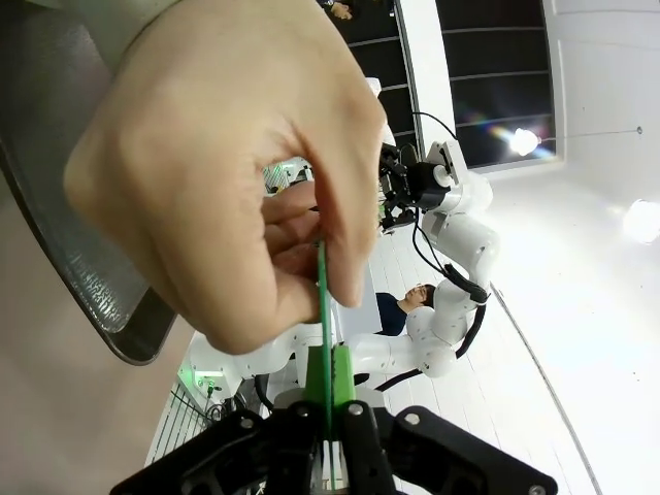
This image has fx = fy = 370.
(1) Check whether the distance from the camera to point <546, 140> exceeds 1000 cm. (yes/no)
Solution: No
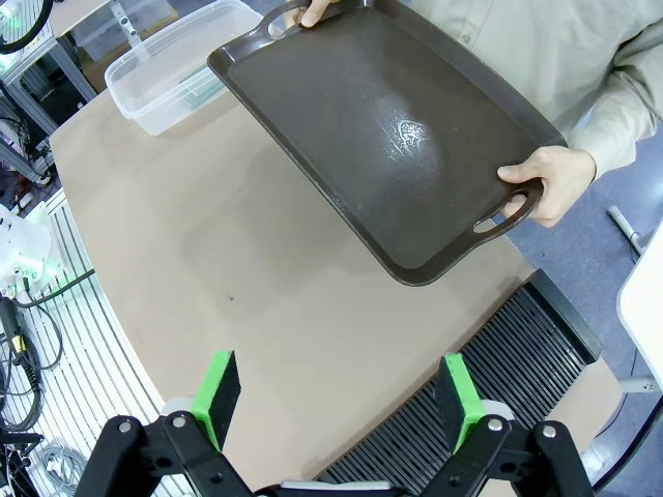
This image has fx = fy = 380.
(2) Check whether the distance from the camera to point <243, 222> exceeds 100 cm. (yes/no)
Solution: No
